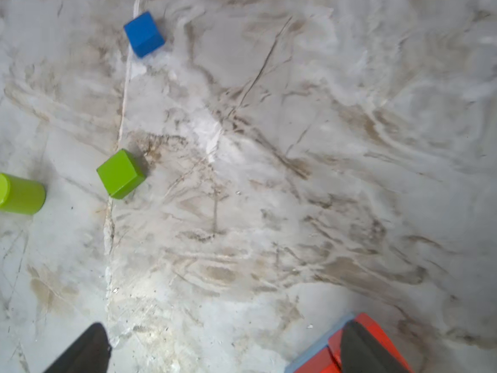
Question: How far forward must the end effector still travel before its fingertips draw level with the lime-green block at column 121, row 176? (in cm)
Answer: ~15.5 cm

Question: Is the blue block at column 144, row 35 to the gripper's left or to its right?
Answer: left

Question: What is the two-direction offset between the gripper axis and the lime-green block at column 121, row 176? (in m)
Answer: left: 0.085 m, then down: 0.025 m

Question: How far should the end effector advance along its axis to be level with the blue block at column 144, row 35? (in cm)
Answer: ~23.7 cm

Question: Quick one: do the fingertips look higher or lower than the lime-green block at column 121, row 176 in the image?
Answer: lower

